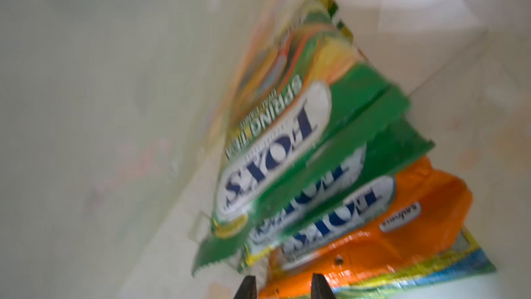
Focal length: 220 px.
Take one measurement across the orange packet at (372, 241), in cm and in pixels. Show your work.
True span ≈ 12.1 cm
Edges: (282, 298), (465, 184)
Span in the image = √((465 − 282)² + (298 − 184)²) = 216 px
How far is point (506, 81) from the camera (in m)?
0.150
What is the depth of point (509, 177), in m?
0.145
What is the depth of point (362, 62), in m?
0.102
